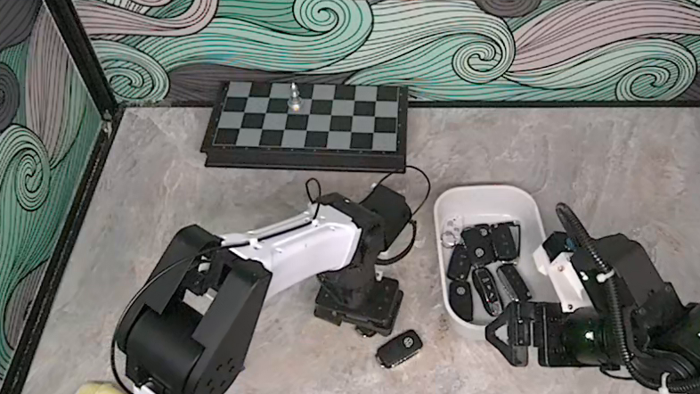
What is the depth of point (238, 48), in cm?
119.7
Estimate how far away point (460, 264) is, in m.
0.999
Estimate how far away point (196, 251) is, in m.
0.545
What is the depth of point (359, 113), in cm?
117.3
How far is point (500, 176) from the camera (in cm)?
113.7
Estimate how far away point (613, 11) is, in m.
1.123
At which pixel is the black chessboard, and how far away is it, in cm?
(253, 125), 115.9 cm
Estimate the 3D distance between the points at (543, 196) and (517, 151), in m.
0.100
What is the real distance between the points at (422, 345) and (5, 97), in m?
0.710
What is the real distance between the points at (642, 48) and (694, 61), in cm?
11.8
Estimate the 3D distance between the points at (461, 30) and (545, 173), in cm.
29.2
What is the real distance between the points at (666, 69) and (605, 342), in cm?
76.5
